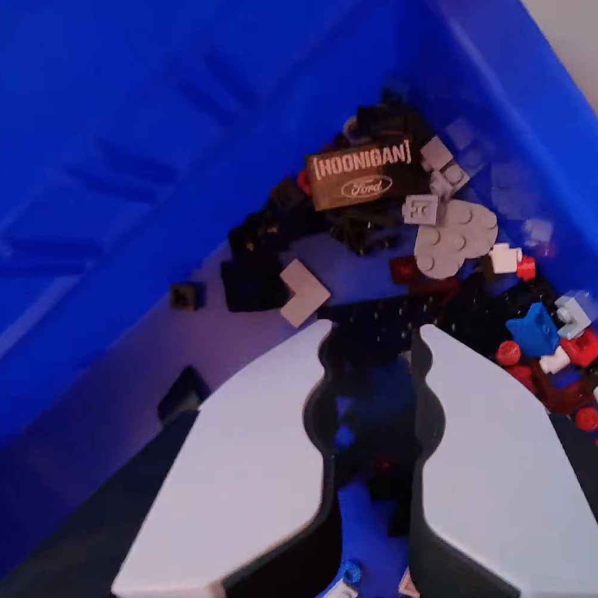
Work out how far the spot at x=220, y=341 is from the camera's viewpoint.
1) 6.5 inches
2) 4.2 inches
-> 1
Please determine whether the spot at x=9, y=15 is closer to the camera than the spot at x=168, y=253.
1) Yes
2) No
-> 1
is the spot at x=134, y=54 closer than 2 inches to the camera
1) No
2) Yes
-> 1
